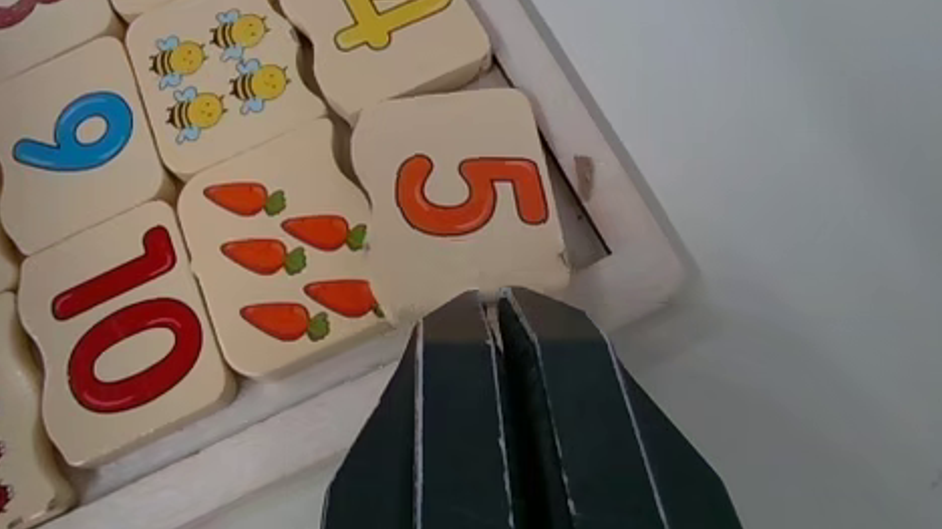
How much distance separates the camera from the tile at [113, 306]? 11.8cm, roughly.
How wide does the hand have to open to take the tile at [113, 306]? Approximately 2.6cm.
